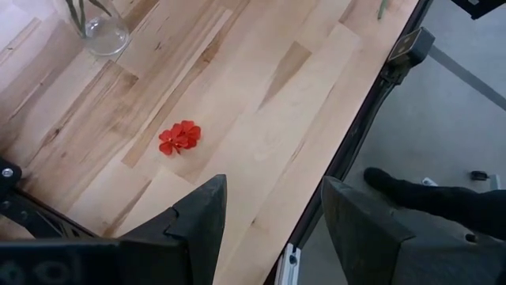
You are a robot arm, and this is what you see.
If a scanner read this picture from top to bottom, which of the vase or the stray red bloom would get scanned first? the vase
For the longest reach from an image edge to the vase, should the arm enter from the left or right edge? right
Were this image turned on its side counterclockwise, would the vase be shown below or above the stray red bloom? below
